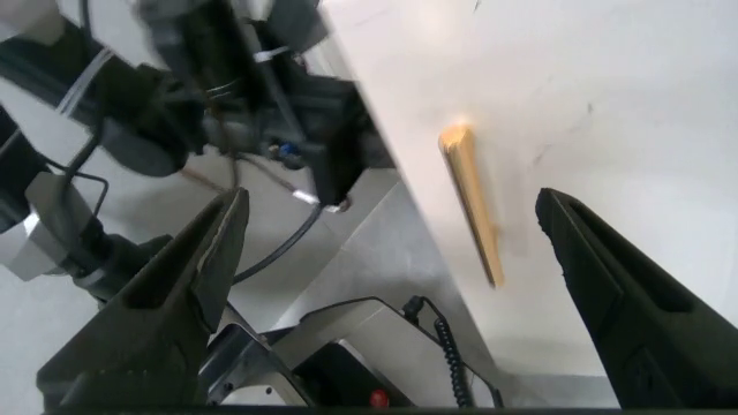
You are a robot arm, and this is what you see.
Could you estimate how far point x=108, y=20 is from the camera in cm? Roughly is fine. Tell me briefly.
That's 52 centimetres.
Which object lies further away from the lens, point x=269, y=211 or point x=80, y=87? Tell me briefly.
The farther one is point x=269, y=211.
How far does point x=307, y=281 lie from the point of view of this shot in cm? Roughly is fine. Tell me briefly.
Its depth is about 101 centimetres.
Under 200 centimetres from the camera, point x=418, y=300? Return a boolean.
true
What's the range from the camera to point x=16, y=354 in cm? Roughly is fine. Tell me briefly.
It's about 65 centimetres away.
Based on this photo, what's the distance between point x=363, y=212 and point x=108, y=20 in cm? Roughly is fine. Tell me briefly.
Looks like 69 centimetres.
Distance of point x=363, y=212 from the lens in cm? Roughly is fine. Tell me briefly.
Approximately 104 centimetres.
